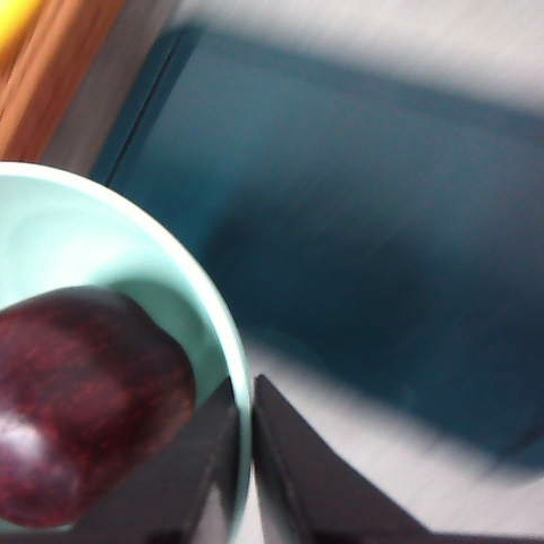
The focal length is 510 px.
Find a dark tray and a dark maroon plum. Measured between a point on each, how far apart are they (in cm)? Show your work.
Dark tray: at (392, 283), depth ≈ 24.0 cm
Dark maroon plum: at (61, 402), depth ≈ 10.9 cm
Difference in the image plane ≈ 11.1 cm
Depth difference = 24.0 - 10.9 = 13.1 cm
Total distance = sqrt(difference in the image plane^2 + depth difference^2) = sqrt(11.1^2 + 13.1^2) = 17.2 cm
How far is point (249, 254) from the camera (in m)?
0.260
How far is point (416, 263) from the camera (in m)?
0.240
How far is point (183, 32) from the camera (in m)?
0.292
